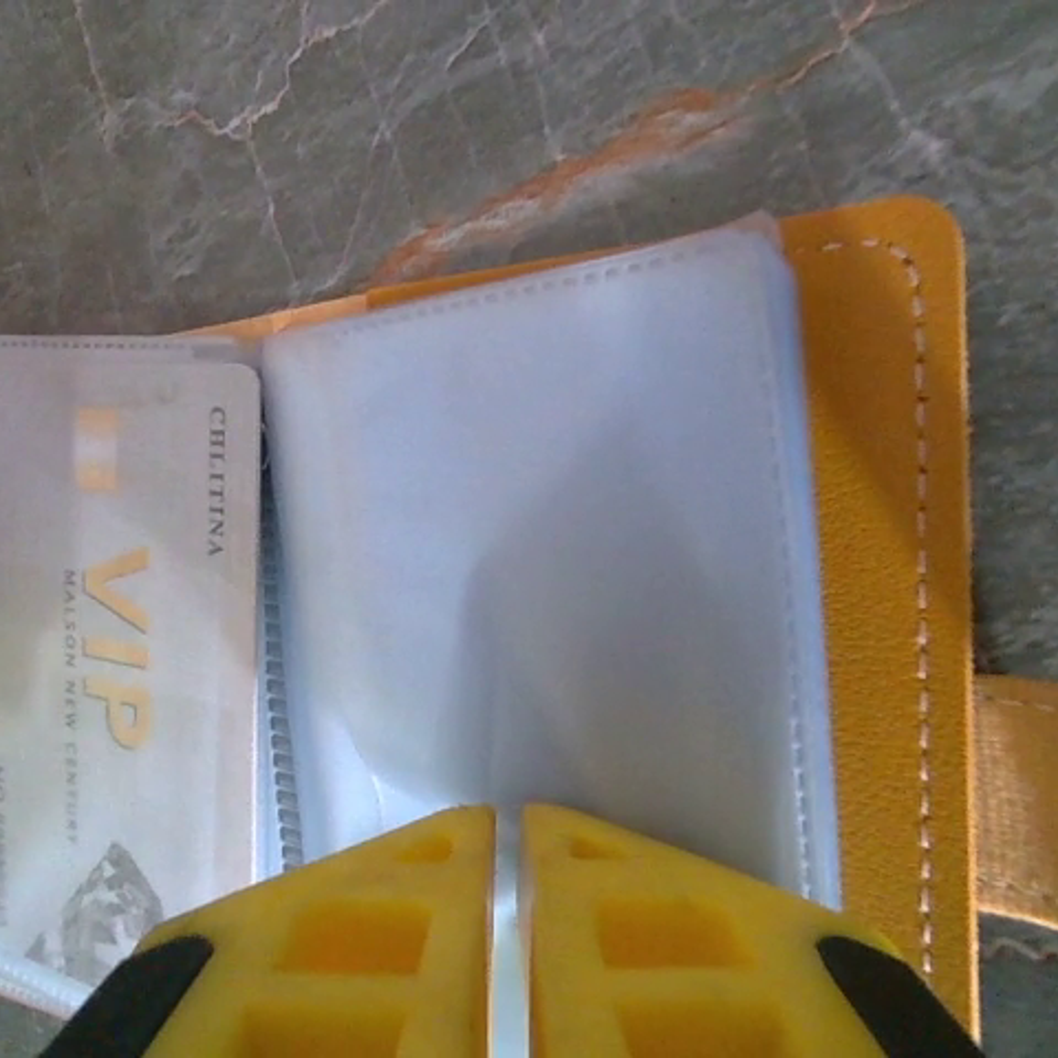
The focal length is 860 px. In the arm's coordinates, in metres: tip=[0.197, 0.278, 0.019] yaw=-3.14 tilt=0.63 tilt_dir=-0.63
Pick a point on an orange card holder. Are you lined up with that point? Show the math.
Orange card holder: pixel (889, 552)
Going straight down, the gripper lands at: (540, 825)
Offset right in the picture ≈ 0.036 m
Offset up in the picture ≈ 0.035 m
Picture right, in the arm's axes = (cos(yaw), sin(yaw)) = (cos(-3.14), sin(-3.14)) = (-1.000, -0.002)
Picture up, in the arm's axes = (-sin(yaw), cos(yaw)) = (0.002, -1.000)
Move = offset right * picture right + offset up * picture up = 0.036 * (-1.000, -0.002) + 0.035 * (0.002, -1.000) = (-0.036, -0.035) m
New position = tip + move = (0.197, 0.278) + (-0.036, -0.035) = (0.161, 0.243) m
Length of the move = sqrt((-0.036)^2 + (-0.035)^2) = 0.050 m
Lined up (within 0.02 m)? 0.050 >= 0.02, so no
